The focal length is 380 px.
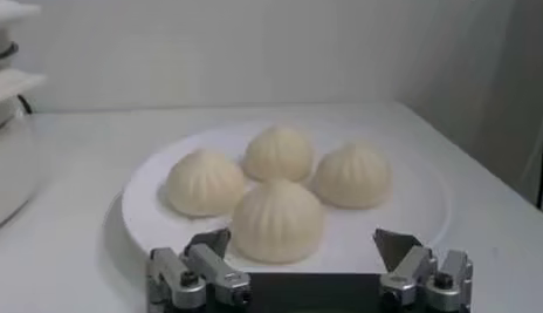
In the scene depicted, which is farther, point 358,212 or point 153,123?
point 153,123

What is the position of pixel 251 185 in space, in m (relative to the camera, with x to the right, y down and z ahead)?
(-0.023, 0.033, 0.440)

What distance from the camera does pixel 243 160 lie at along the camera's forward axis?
480 millimetres

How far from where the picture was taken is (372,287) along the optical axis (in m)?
0.157

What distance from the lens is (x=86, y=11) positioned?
23.50 inches

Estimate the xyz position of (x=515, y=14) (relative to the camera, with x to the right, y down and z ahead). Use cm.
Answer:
(44.5, -25.8, 67.1)

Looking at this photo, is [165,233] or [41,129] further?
[41,129]

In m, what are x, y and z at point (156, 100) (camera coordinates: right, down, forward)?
(-0.201, -0.099, 0.675)

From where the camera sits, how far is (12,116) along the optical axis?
0.387m

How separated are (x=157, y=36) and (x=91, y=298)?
1.466 ft

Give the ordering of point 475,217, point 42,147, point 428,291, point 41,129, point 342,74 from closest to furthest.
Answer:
point 428,291, point 475,217, point 42,147, point 41,129, point 342,74

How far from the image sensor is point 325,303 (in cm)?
14.7

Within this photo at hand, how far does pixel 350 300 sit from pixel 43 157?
49.2 cm

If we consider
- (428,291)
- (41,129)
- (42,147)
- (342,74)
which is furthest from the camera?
(342,74)

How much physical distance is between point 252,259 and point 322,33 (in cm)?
45.8

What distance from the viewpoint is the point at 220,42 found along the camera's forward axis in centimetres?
63.9

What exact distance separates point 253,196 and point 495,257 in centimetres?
24.1

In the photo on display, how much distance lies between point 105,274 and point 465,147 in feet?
2.372

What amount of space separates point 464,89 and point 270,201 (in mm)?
588

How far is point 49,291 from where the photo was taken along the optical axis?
0.304 m

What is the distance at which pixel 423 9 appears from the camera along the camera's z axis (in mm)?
649

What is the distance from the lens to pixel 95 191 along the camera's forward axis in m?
0.439

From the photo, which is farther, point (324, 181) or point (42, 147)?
point (42, 147)
